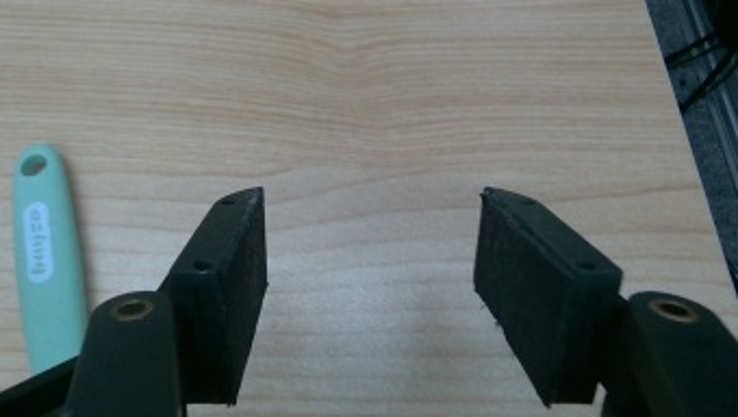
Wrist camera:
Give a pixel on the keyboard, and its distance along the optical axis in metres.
no keyboard visible

